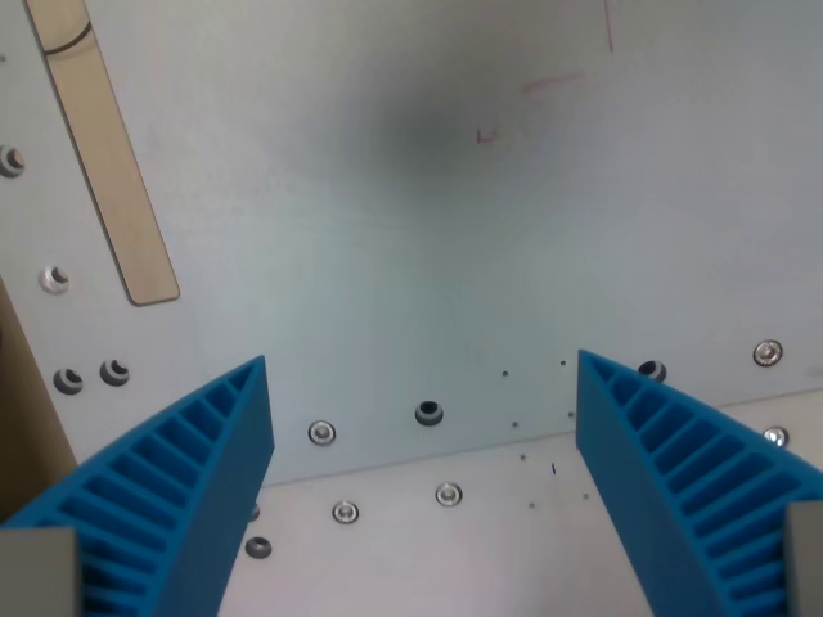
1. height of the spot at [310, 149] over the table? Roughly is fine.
It's 0 cm up.
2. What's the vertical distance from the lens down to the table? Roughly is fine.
The camera is at 44 cm.
